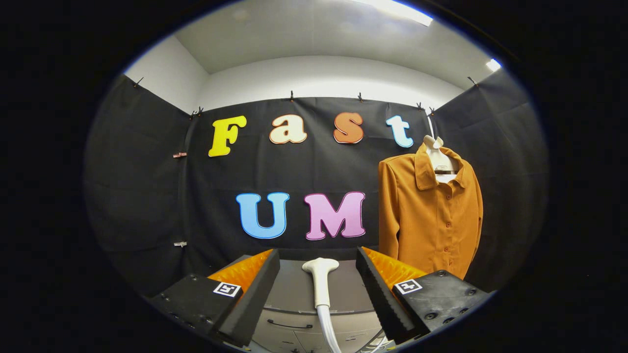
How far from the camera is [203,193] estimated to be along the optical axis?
2.969 ft

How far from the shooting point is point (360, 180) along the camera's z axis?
965 millimetres

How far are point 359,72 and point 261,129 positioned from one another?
111.9 centimetres

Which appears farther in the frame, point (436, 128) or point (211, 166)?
point (436, 128)

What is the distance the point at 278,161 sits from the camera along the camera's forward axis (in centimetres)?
96.2

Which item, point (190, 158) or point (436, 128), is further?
point (436, 128)

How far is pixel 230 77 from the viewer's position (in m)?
1.066

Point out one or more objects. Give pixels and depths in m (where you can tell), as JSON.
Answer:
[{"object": "garment steamer", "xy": [320, 284], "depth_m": 0.331}, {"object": "hanger", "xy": [439, 159]}, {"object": "orange shirt", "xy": [431, 215], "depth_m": 0.365}, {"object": "grey table", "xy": [295, 289], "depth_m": 0.349}]

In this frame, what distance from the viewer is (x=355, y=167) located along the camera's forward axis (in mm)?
976

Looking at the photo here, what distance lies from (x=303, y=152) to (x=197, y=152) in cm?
80.2

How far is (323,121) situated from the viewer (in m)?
1.012

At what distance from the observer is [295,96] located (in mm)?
1044

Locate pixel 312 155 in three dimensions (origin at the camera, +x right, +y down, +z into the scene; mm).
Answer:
(-29, -196, 975)

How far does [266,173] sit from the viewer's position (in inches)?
37.36

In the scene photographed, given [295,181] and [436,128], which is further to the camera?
[436,128]

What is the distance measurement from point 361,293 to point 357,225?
622mm

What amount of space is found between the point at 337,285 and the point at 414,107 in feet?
5.236

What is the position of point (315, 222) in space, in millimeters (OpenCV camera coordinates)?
(-11, 269, 919)
